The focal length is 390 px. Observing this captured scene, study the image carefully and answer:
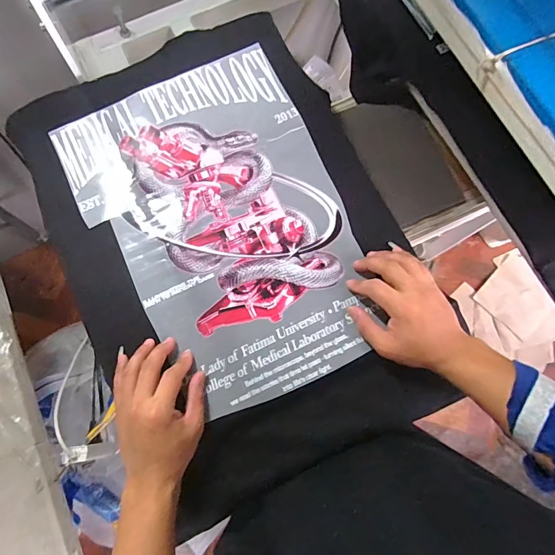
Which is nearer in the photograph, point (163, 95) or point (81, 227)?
point (81, 227)

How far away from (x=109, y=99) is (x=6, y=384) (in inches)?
17.99

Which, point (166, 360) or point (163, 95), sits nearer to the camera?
point (166, 360)

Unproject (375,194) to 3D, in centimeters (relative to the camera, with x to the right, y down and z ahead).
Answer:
(12.7, -11.0, 52.8)

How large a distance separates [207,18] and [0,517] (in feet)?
2.976

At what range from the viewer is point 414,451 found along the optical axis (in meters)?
0.447

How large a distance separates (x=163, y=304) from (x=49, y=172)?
0.241 metres

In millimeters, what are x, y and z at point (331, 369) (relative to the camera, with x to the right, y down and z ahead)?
(62, 108, 464)

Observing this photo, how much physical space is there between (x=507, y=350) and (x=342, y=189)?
124.6 cm

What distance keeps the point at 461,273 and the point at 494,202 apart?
1084mm

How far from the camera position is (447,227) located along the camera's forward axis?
2.085 ft

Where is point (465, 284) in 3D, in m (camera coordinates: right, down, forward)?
(0.677, 0.026, 1.494)

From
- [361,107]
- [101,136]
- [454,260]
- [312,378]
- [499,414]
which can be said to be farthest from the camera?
[454,260]

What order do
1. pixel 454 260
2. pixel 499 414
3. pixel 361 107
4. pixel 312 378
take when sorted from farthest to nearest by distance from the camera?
pixel 454 260 > pixel 361 107 > pixel 312 378 > pixel 499 414

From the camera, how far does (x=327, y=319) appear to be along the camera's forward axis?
0.480 m

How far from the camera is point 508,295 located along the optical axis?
150.3cm

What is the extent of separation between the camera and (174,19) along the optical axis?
28.39 inches

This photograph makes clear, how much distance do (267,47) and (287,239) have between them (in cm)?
29.6

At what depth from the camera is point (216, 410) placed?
17.47 inches

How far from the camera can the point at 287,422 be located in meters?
0.476

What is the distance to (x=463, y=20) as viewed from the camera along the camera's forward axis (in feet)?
1.535

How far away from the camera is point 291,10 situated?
1069 millimetres
